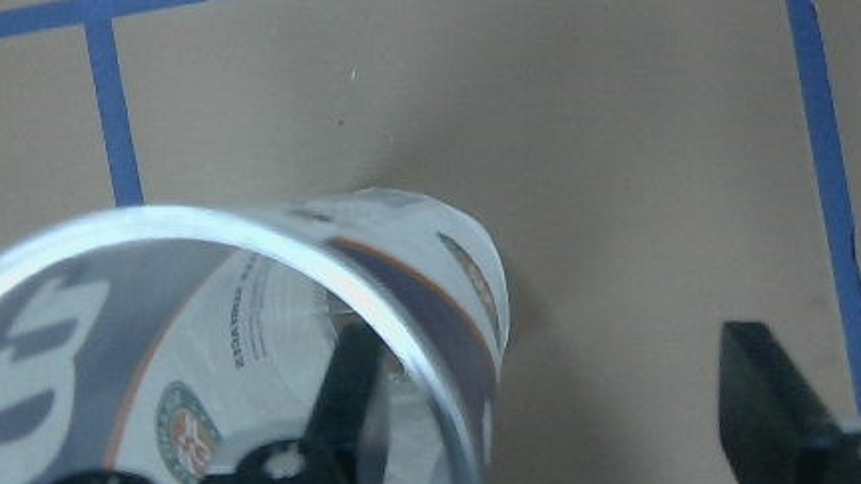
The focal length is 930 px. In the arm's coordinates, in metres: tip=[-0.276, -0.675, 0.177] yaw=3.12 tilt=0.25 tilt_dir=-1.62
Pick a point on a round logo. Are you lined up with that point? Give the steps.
Round logo: at (186, 429)
Spot straight below the gripper: (531, 286)
Gap right in the image ≈ -0.078 m
Gap up in the image ≈ -0.018 m
Image right, in the arm's axes = (cos(yaw), sin(yaw)) = (cos(3.12), sin(3.12)) = (-1.000, 0.022)
Image up, in the arm's axes = (-sin(yaw), cos(yaw)) = (-0.022, -1.000)
Move = gap right × image right + gap up × image up = -0.078 × (-1.000, 0.022) + (-0.018) × (-0.022, -1.000) = (0.078, 0.016) m
Goal = tip + move = (-0.276, -0.675) + (0.078, 0.016) = (-0.198, -0.659) m
Distance to move = √(0.078² + 0.016²) = 0.080 m
Lined up (within 0.02 m)? 0.080 ≥ 0.02, so no
